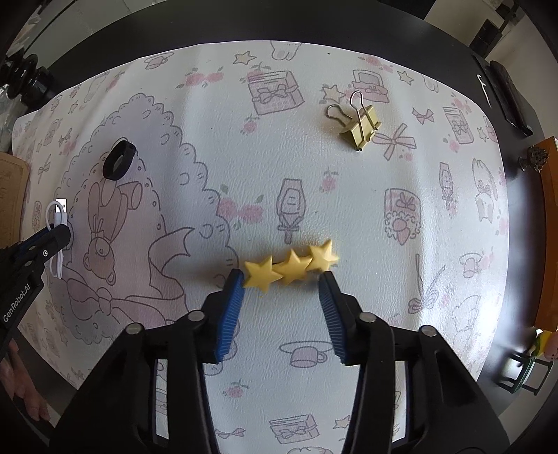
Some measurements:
The image puts the spot at pixel 267,226 at a depth of 133 mm.
The distance between the lens and the spot at pixel 363,133 is 137 mm.
The range from the camera to the spot at pixel 391,110 is 144 mm.
From the look of it, the spot at pixel 367,48 is 152 mm from the camera.
